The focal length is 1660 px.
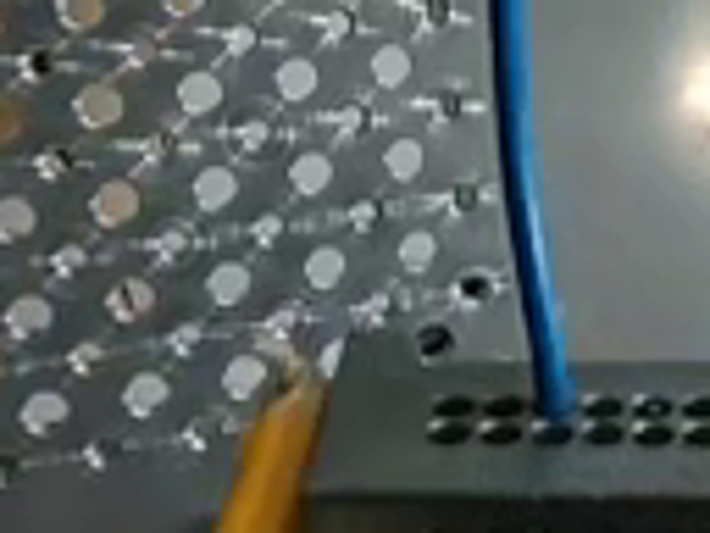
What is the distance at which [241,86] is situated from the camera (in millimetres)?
348

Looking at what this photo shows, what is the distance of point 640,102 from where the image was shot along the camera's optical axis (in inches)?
13.91

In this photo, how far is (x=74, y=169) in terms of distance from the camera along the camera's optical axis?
13.73 inches

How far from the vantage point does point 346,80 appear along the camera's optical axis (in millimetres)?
349

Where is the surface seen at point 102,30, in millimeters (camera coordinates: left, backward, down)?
(50, -346, -48)

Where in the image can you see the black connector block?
[596,496]

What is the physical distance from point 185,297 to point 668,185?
105 mm

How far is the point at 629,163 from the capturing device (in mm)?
355

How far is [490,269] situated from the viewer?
35.6 cm

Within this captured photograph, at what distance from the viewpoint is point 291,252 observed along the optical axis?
353 millimetres

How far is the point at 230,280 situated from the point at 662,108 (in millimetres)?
99

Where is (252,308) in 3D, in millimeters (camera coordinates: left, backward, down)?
(21, -354, 9)

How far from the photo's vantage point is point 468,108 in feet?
1.151

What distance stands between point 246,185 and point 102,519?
0.075 m
